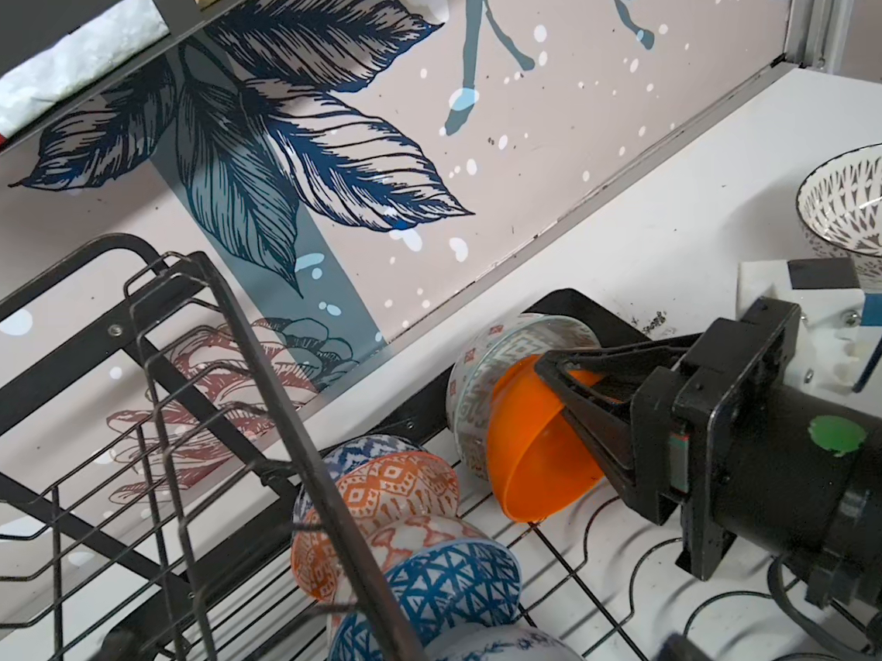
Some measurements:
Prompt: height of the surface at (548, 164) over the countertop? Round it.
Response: 4 centimetres.

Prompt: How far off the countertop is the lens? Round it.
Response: 36 centimetres.

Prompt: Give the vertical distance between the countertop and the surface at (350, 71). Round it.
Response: 21 centimetres.

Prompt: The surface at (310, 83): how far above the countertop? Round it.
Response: 22 centimetres.

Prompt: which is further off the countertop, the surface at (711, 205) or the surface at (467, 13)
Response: The surface at (467, 13).

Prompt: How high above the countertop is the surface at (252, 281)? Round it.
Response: 12 centimetres.

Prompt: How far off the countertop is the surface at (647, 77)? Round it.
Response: 6 centimetres.

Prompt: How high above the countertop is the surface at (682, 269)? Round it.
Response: 0 centimetres.

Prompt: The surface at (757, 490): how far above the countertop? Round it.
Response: 16 centimetres.

